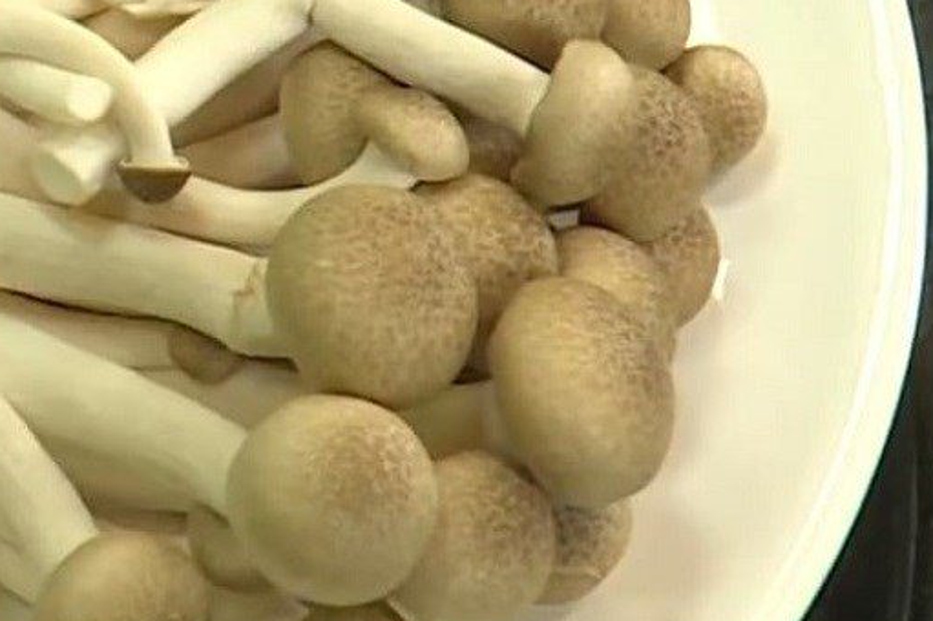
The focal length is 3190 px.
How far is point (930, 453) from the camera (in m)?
0.383
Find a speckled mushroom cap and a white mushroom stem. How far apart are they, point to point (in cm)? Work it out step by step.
Speckled mushroom cap: at (579, 391), depth ≈ 30.0 cm
White mushroom stem: at (37, 251), depth ≈ 32.7 cm
Difference across the image ≈ 5.5 cm
Depth difference = 32.7 - 30.0 = 2.7 cm
Distance = sqrt(difference across the image^2 + depth difference^2) = sqrt(5.5^2 + 2.7^2) = 6.1 cm
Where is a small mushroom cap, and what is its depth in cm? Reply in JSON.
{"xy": [371, 294], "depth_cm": 29.9}
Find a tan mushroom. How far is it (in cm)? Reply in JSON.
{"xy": [723, 99], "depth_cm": 34.8}
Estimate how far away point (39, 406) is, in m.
0.325
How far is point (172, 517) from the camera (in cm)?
32.9
